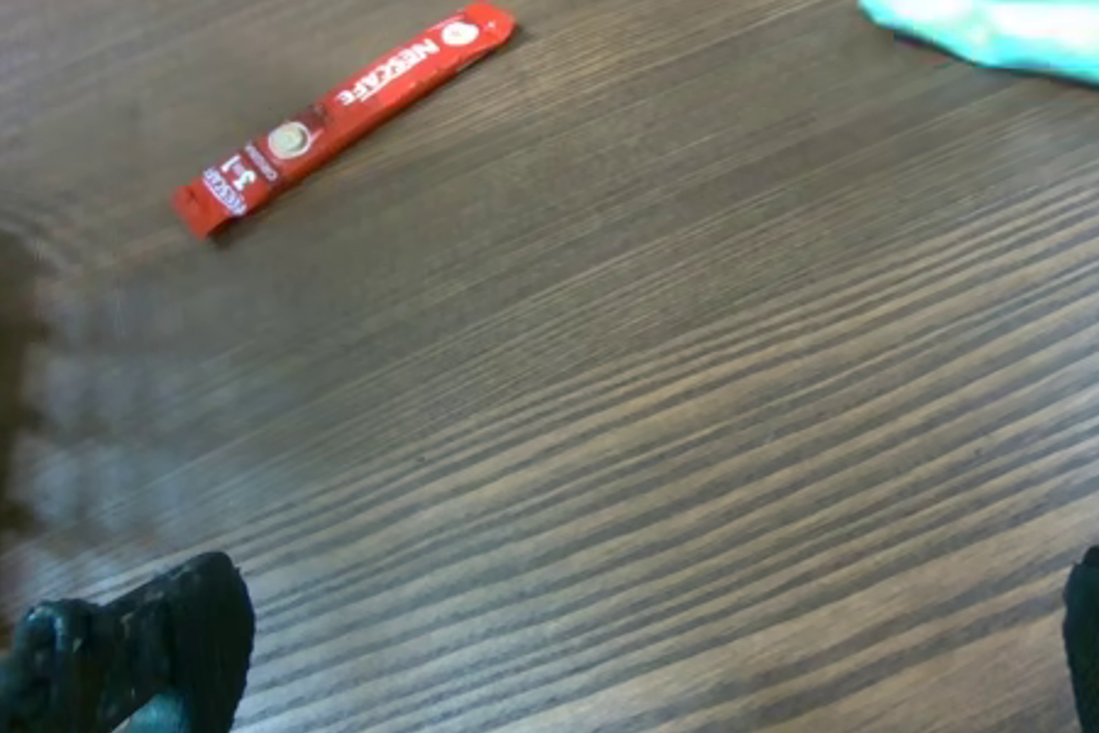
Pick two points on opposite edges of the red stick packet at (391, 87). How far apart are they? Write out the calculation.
True size ≈ 15.8 cm
Edge pixels: (183, 220), (509, 13)
Size in pixels = √((509 − 183)² + (220 − 13)²) = 386 px
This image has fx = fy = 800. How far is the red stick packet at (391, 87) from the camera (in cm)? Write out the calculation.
Distance = focal length × true size ÷ size in pixels = 800 × 15.8 ÷ 386 = 32.7 cm
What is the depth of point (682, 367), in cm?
25.8
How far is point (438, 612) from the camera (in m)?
0.228
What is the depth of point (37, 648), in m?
0.070
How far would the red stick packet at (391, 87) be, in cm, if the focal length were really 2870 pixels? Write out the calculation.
Distance = focal length × true size ÷ size in pixels = 2870 × 15.8 ÷ 386 = 117.5 cm
